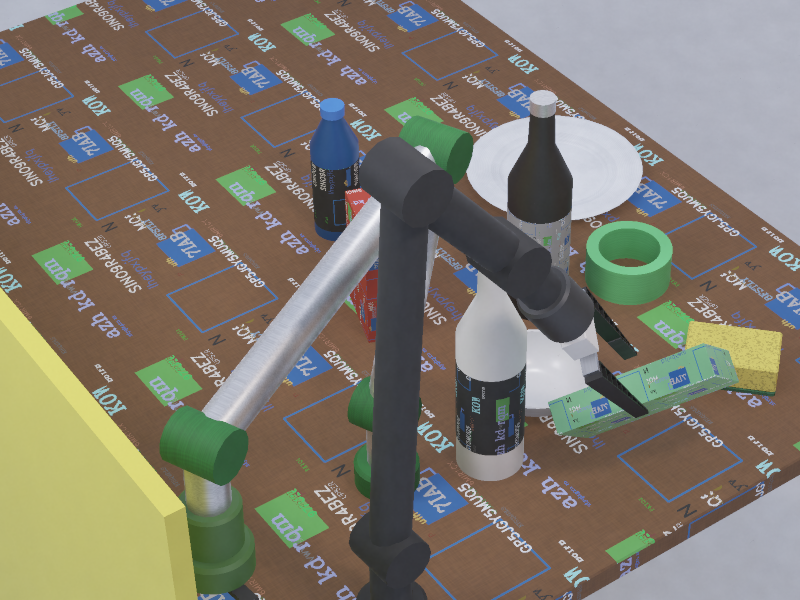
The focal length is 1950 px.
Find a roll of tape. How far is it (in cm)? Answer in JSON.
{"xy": [628, 278], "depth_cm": 235.1}
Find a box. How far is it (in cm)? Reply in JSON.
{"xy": [648, 389], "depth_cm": 202.8}
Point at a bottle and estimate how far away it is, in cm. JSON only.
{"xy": [490, 385], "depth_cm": 206.2}
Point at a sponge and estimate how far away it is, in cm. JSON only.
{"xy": [745, 352], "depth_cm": 224.8}
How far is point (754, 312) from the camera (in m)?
2.363
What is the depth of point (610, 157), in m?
2.594
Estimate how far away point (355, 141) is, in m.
2.413
